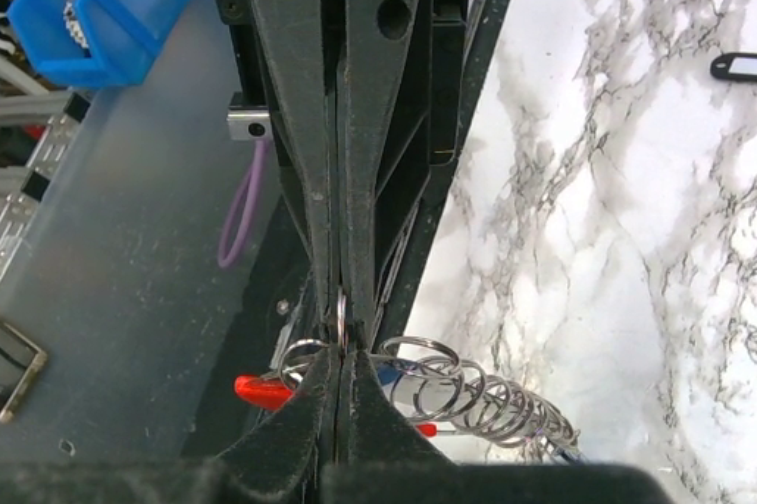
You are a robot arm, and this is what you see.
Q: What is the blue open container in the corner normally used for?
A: It is normally used for storing small parts or loose items.
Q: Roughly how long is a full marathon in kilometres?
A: About 42 kilometres
Q: What's the horizontal offset of the dark tag at (754,66) from the tool tip in this view? Answer in a sentence.
A: In the left-right direction, the dark tag at (754,66) is displaced from the claw by 249mm right.
Q: In this picture, how far from the camera is the dark tag at (754,66)? Answer in a sentence.
A: The photo places the dark tag at (754,66) at a depth of 357mm.
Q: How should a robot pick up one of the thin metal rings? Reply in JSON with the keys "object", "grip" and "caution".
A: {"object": "metal ring", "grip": "pinch the wire gently between the fingertips", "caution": "lift slowly so it does not snag on the other rings"}
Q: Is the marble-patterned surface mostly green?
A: No, it is mostly white with grey veins.
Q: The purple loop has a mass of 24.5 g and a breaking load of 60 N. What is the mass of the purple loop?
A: 24.5 g
